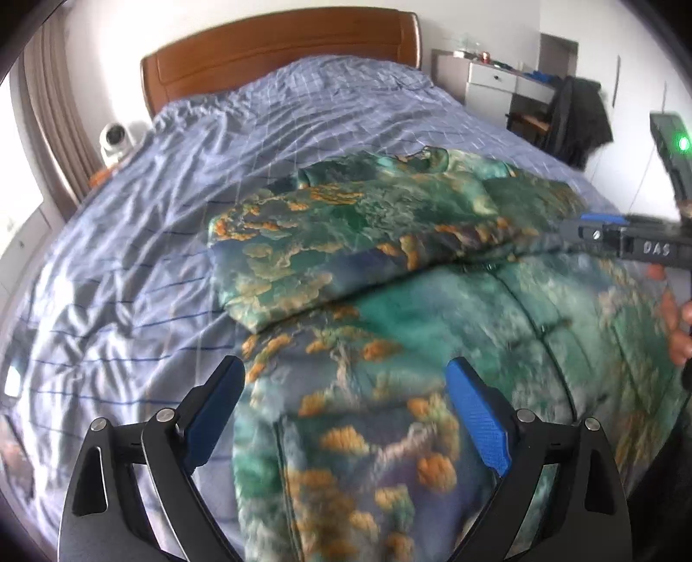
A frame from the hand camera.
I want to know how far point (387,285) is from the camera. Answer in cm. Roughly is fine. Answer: It's about 24 cm away.
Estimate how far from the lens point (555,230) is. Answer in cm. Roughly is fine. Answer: Maybe 27 cm.
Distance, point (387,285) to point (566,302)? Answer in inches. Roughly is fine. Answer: Straight line: 8 in.
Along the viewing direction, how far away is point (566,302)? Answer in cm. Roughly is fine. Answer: Roughly 21 cm from the viewpoint.
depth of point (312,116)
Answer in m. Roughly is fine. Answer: 0.74 m or so.
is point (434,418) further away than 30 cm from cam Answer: nope
